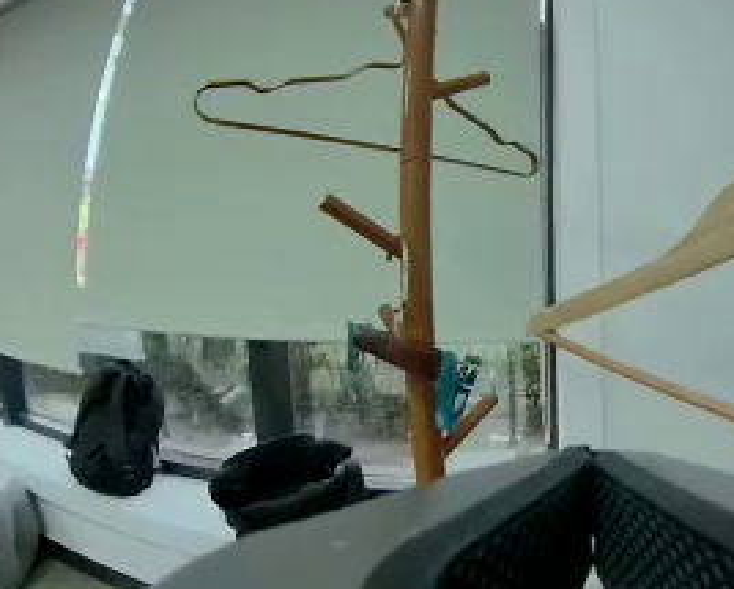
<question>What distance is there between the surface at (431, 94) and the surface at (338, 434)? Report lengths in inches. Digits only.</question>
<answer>51.9</answer>
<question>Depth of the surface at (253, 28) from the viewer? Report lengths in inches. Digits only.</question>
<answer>54.7</answer>
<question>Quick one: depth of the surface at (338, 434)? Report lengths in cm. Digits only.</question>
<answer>152.2</answer>
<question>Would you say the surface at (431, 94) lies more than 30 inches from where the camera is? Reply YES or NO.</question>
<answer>NO</answer>
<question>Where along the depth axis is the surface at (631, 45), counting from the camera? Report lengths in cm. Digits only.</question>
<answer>77.5</answer>
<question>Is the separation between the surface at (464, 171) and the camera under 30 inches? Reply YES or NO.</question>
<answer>NO</answer>
